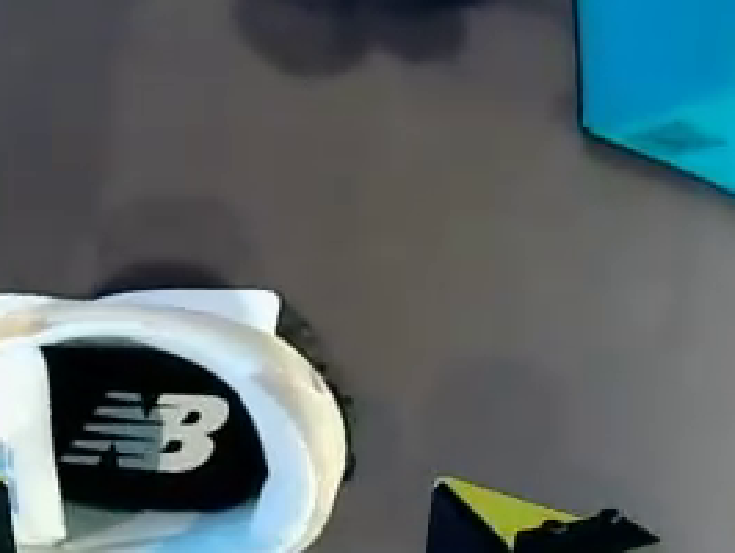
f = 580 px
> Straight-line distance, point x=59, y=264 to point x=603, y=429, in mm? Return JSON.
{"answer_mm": 293}
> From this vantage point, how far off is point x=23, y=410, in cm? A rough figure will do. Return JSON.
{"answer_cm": 13}
